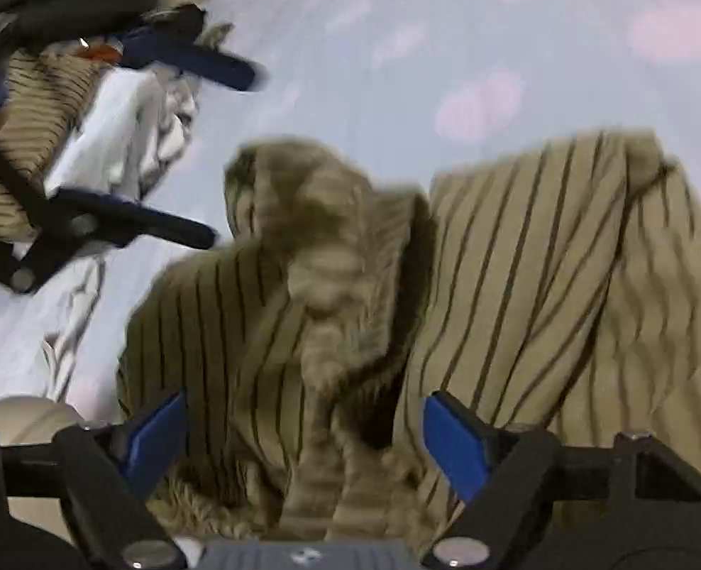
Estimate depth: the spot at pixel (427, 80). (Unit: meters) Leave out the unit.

0.392

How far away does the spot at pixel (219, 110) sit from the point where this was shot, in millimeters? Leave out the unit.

634

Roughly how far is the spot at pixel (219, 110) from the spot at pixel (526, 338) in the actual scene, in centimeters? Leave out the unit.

55.8

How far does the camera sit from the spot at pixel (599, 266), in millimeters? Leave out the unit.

190

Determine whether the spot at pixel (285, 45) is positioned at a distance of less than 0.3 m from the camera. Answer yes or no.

No

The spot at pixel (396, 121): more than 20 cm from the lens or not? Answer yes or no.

Yes

